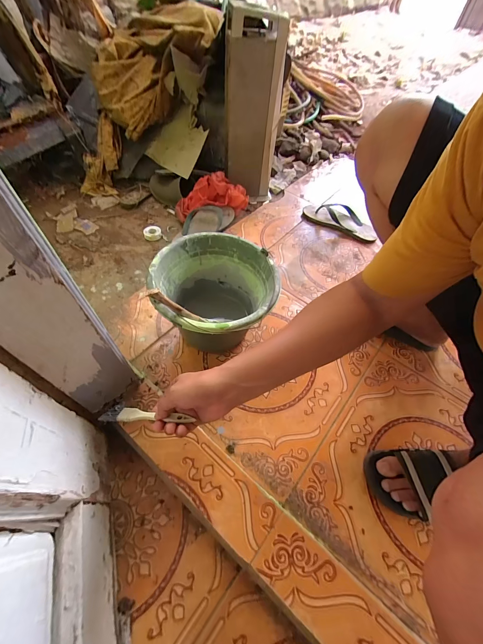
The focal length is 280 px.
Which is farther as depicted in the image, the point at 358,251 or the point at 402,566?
the point at 358,251

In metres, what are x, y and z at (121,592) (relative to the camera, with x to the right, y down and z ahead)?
(-0.180, 0.405, 0.414)

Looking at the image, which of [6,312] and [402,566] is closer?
[6,312]

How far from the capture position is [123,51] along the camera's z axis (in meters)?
0.900

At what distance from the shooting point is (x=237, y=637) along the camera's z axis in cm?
39.7

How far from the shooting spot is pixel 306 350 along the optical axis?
1.245ft

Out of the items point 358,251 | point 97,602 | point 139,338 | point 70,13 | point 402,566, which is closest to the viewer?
point 97,602

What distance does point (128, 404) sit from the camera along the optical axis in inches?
20.09

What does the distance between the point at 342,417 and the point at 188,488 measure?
31.7cm

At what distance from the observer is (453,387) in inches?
23.84

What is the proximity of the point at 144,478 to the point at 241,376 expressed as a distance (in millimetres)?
299

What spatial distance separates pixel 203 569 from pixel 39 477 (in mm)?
306

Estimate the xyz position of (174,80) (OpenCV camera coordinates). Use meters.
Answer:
(-0.197, -0.714, 0.819)

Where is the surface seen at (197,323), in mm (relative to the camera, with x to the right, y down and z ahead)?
(-73, 3, 458)

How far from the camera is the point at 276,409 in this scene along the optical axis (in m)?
0.559

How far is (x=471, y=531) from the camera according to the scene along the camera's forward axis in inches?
7.71

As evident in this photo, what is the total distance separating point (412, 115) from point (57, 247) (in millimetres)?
875

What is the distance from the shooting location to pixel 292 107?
4.015 feet

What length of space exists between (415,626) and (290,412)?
33.4 centimetres

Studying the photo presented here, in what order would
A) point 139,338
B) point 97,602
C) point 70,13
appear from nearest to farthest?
point 97,602, point 139,338, point 70,13

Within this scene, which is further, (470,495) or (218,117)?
(218,117)

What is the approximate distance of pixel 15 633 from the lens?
0.231 m

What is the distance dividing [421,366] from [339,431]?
0.263m
